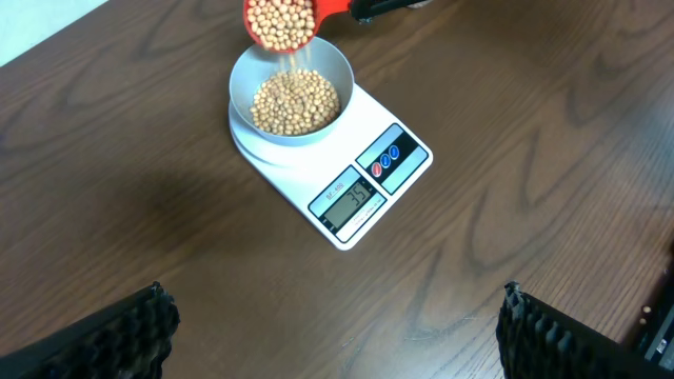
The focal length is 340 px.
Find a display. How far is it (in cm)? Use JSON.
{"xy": [356, 195], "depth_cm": 36.4}
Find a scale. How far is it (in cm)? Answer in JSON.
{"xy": [342, 177], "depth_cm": 36.6}
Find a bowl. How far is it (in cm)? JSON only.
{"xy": [258, 63], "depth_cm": 35.4}
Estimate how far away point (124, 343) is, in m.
0.074
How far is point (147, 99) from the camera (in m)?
0.411
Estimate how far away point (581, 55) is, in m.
0.461
